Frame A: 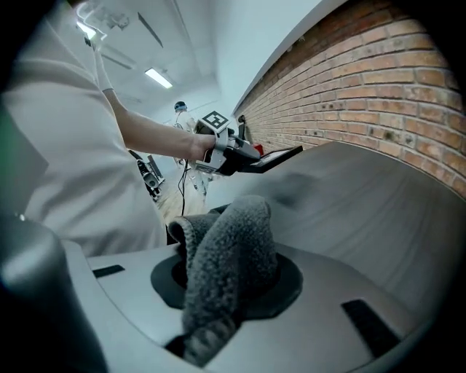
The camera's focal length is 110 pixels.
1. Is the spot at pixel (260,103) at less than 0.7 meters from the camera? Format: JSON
{"estimate": false}
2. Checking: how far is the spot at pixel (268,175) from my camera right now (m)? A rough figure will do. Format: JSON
{"estimate_m": 0.4}
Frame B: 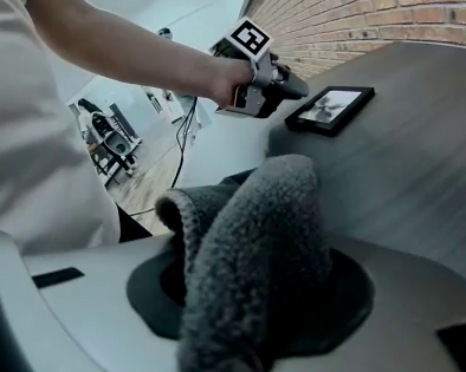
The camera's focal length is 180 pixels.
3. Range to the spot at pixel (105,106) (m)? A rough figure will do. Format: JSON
{"estimate_m": 4.0}
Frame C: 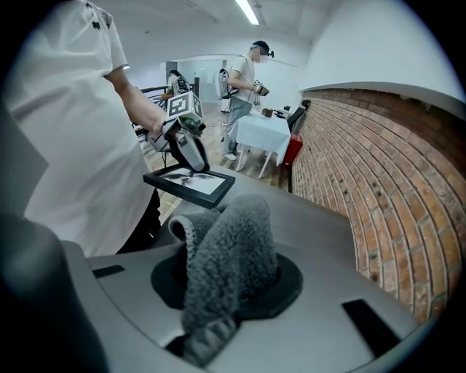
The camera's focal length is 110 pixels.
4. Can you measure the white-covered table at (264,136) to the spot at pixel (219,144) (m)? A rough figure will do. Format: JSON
{"estimate_m": 1.2}
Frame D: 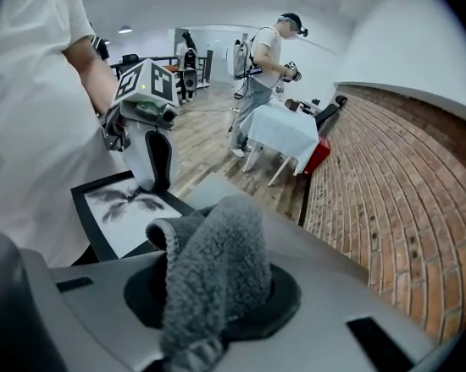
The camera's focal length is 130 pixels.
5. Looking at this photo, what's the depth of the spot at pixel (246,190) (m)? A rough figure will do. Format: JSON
{"estimate_m": 1.5}
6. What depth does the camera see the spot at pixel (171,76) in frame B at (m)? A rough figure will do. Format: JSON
{"estimate_m": 0.2}
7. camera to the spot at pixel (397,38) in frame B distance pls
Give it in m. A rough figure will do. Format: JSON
{"estimate_m": 0.3}
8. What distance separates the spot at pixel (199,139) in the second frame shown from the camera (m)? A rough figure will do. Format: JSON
{"estimate_m": 0.5}
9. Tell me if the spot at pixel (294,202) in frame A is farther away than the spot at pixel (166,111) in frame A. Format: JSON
{"estimate": false}
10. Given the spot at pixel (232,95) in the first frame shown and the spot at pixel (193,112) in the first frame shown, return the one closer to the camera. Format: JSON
{"estimate": "spot at pixel (232,95) in the first frame shown"}
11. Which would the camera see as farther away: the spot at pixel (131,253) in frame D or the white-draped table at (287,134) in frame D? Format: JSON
{"estimate": "white-draped table at (287,134) in frame D"}
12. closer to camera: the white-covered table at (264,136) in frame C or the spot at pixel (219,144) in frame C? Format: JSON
{"estimate": "white-covered table at (264,136) in frame C"}
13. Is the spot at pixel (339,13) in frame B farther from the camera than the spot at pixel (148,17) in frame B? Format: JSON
{"estimate": false}
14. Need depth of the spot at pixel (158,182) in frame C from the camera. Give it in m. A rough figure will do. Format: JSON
{"estimate_m": 0.2}
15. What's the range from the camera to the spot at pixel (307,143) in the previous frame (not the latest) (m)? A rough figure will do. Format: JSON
{"estimate_m": 1.4}
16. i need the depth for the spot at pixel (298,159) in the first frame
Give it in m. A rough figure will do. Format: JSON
{"estimate_m": 0.5}
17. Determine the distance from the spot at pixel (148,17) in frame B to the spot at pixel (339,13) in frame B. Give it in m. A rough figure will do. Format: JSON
{"estimate_m": 4.3}
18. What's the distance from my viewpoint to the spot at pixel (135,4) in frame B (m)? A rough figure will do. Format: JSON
{"estimate_m": 2.4}
